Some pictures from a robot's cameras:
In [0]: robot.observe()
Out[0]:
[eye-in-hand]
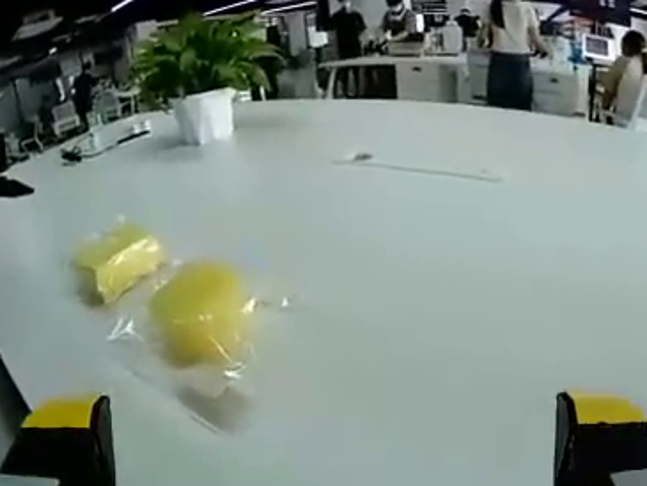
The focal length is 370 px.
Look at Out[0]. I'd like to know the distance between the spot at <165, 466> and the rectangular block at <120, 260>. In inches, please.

8.9 inches.

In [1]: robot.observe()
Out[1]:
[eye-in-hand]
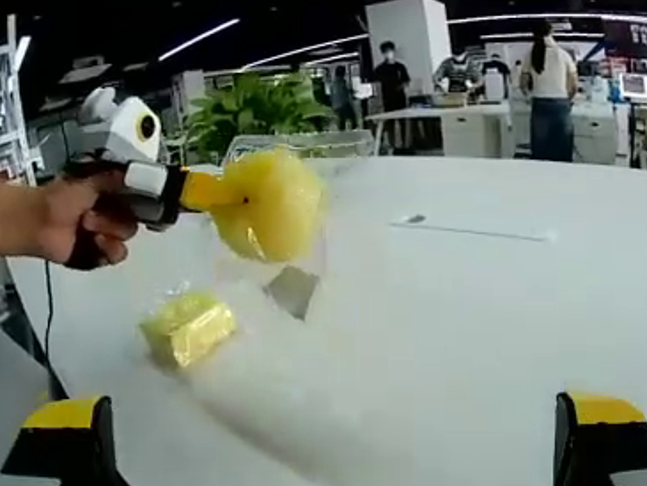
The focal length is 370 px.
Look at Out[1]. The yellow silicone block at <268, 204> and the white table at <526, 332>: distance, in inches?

10.8 inches.

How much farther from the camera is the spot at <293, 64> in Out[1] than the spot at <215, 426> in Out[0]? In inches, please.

206.5 inches.

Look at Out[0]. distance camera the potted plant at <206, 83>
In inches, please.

31.0 inches.

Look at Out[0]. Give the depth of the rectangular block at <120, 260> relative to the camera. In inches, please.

13.5 inches.

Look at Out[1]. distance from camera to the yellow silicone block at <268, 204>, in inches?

10.0 inches.

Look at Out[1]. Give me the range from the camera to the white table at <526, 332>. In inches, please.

12.8 inches.

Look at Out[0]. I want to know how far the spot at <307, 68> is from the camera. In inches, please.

216.8 inches.

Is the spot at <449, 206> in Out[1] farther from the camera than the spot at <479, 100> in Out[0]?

No.

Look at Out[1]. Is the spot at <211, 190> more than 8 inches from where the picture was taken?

Yes.

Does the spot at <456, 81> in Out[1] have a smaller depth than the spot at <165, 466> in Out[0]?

No.

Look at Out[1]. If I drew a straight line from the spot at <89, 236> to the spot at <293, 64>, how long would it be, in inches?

231.9 inches.

